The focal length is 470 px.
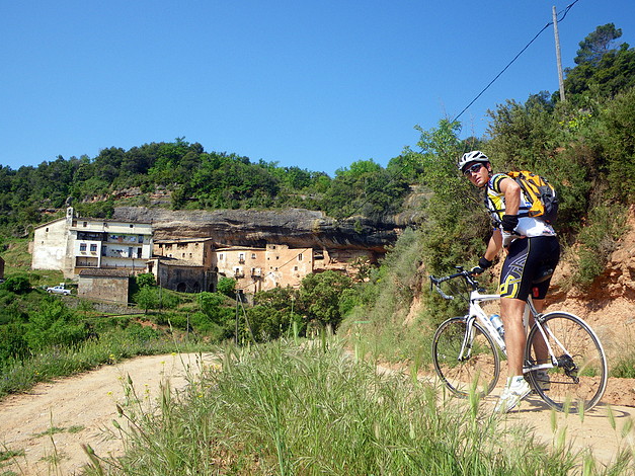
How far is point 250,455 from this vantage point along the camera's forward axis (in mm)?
2329

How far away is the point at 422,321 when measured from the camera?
821 cm

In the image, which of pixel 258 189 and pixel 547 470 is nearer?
pixel 547 470

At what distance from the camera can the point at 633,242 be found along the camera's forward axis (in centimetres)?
531

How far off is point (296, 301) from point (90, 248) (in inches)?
1426

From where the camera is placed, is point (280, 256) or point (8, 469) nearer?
point (8, 469)

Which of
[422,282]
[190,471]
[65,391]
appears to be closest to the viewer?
[190,471]

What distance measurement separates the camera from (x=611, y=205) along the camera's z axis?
233 inches

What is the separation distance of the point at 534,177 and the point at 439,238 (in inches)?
167

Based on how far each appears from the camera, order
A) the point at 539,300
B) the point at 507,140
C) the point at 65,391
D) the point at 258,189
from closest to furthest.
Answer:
1. the point at 539,300
2. the point at 65,391
3. the point at 507,140
4. the point at 258,189

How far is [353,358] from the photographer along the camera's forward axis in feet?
9.14

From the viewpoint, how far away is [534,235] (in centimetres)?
361

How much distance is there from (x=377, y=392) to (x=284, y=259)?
2105 inches

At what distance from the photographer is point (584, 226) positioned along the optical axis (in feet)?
19.7

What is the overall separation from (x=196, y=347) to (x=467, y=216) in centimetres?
550

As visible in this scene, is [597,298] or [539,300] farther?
[597,298]

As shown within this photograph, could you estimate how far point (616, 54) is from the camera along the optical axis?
42.0 meters

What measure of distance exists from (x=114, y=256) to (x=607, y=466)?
2447 inches

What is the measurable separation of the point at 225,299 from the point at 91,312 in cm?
1223

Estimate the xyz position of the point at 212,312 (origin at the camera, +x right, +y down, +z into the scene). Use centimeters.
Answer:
(-975, 689, 4341)

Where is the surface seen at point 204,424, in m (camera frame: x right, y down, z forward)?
(-0.55, 0.91, 2.28)

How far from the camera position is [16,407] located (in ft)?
16.6

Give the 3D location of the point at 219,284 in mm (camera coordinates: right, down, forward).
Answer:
(-10844, 5088, 51777)
